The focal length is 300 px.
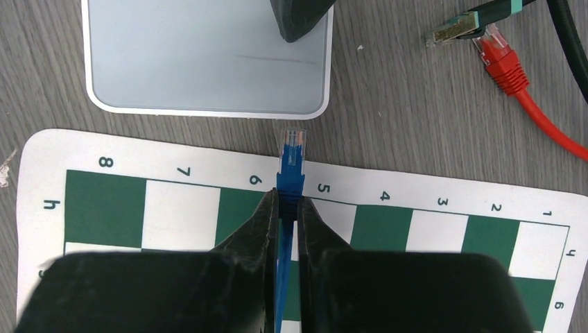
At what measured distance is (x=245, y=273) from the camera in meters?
0.042

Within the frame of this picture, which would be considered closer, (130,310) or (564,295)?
(130,310)

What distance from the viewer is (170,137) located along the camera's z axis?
0.151m

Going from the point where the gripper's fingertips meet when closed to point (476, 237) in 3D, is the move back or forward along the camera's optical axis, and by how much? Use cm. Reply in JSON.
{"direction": "forward", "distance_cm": 3.4}

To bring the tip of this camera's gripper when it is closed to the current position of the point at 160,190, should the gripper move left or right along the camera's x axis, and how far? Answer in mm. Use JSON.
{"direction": "left", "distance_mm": 66}

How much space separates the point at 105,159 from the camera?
5.79 inches

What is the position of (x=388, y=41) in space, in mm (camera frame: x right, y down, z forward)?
(50, -68, 160)

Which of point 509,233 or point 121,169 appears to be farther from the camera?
point 509,233

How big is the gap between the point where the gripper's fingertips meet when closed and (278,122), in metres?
0.042

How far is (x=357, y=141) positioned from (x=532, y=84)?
0.369ft

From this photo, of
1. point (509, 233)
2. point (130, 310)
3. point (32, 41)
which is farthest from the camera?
point (509, 233)

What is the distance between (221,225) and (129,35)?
4.05 inches

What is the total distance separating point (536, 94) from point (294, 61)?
0.480ft

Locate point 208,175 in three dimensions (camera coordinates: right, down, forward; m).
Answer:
(-0.045, 0.004, 0.155)

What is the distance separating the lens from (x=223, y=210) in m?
0.159

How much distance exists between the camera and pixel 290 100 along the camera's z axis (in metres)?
0.156

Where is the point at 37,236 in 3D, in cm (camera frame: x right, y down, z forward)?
(-12.8, 3.4, 14.7)

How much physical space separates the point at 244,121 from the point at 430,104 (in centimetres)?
10.4

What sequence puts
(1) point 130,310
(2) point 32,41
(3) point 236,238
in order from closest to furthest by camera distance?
1. (1) point 130,310
2. (3) point 236,238
3. (2) point 32,41

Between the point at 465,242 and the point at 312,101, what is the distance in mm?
128

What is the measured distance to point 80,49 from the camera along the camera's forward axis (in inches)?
5.49

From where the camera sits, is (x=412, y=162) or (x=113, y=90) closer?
(x=113, y=90)

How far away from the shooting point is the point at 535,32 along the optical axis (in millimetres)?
171

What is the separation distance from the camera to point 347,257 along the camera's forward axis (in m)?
0.034

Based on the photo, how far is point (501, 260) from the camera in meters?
0.189

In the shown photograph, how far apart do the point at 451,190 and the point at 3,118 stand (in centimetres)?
23.5

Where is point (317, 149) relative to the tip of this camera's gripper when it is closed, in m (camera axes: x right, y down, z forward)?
(0.015, -0.027, 0.013)
